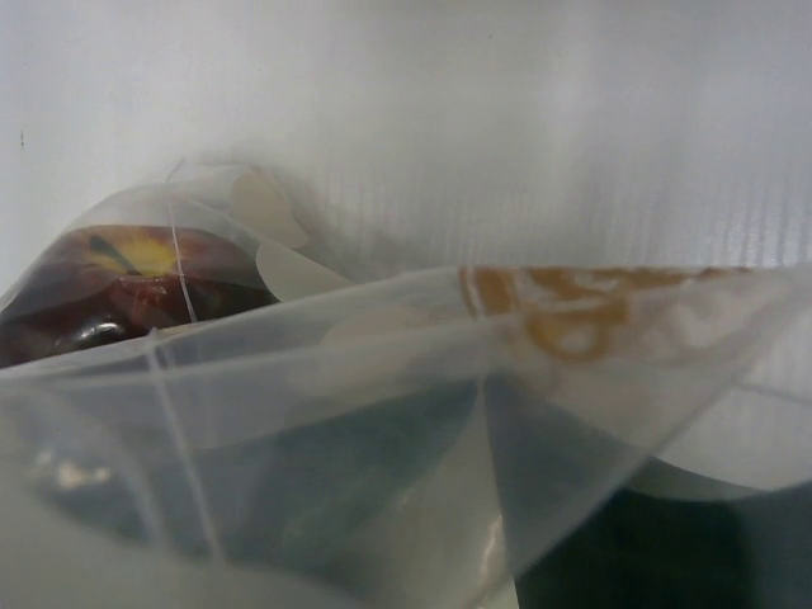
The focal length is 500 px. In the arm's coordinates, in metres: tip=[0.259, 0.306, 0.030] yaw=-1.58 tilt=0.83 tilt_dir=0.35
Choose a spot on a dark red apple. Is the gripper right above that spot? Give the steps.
Dark red apple: pixel (209, 278)
Spot straight below the gripper: (411, 365)
Gap right in the image ≈ -0.045 m
Gap up in the image ≈ 0.030 m
Image right, in the arm's axes = (cos(yaw), sin(yaw)) = (cos(-1.58), sin(-1.58)) = (-0.009, -1.000)
Image up, in the arm's axes = (-sin(yaw), cos(yaw)) = (1.000, -0.009)
Move = gap right * image right + gap up * image up = -0.045 * (-0.009, -1.000) + 0.030 * (1.000, -0.009) = (0.030, 0.045) m
New position = tip + move = (0.259, 0.306) + (0.030, 0.045) = (0.289, 0.351) m
Length of the move = sqrt(0.030^2 + 0.045^2) = 0.054 m
Lined up (within 0.02 m)? 0.054 >= 0.02, so no
